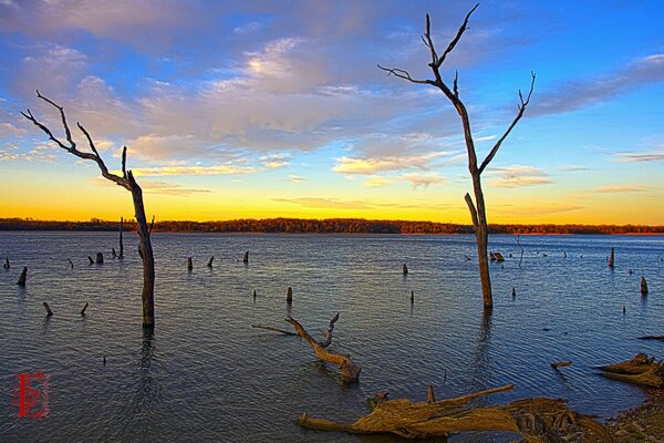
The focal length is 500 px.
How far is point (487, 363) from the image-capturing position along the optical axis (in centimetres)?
1539

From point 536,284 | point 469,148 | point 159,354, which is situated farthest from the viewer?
point 536,284

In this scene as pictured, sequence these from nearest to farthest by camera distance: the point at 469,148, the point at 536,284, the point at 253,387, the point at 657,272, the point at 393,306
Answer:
the point at 253,387 → the point at 469,148 → the point at 393,306 → the point at 536,284 → the point at 657,272

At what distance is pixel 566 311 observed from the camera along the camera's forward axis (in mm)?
25938

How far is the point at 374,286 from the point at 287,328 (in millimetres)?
16535

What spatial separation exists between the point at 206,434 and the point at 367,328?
11.3 meters

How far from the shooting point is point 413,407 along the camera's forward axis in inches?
374

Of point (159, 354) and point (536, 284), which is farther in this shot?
point (536, 284)

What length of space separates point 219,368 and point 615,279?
136 ft

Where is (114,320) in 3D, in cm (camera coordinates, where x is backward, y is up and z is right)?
(-2162, -429, -941)

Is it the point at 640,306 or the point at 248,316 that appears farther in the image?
the point at 640,306

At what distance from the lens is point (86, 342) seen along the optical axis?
688 inches

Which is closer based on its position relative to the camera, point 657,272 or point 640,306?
point 640,306

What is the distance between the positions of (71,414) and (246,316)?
12408 mm

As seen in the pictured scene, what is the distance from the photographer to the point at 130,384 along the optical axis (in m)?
13.1

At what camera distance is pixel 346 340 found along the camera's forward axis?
18375 millimetres

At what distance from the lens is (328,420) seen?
34.9 feet

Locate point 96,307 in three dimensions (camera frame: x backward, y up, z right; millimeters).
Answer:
(-25078, -4304, -11800)

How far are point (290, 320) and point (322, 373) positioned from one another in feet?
9.71

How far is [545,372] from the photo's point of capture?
14.4 meters

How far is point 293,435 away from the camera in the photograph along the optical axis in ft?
32.5

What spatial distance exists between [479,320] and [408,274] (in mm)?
23773

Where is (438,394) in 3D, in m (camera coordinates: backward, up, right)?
(-12.39, -4.29, 2.65)
